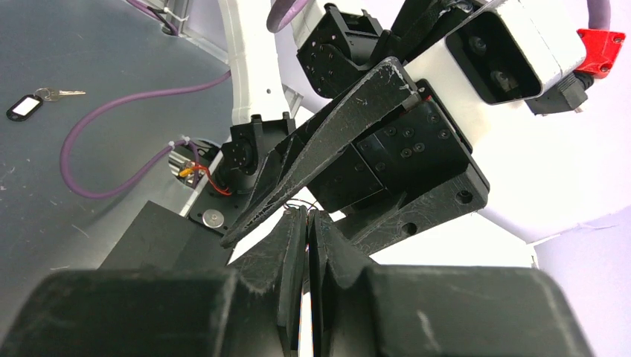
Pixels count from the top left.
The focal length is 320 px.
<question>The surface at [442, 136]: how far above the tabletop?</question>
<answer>356 mm</answer>
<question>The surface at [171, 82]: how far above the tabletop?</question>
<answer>0 mm</answer>
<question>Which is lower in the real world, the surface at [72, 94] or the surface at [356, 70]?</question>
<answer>the surface at [72, 94]</answer>
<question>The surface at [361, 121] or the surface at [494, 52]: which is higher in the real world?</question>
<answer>the surface at [494, 52]</answer>
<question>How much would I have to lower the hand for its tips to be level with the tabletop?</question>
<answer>312 mm</answer>
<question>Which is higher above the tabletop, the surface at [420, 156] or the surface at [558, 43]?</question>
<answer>the surface at [558, 43]</answer>
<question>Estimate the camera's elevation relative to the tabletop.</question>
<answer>429 mm</answer>
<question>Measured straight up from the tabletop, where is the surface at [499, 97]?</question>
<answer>383 mm</answer>
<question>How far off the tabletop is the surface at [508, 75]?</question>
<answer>394 mm</answer>
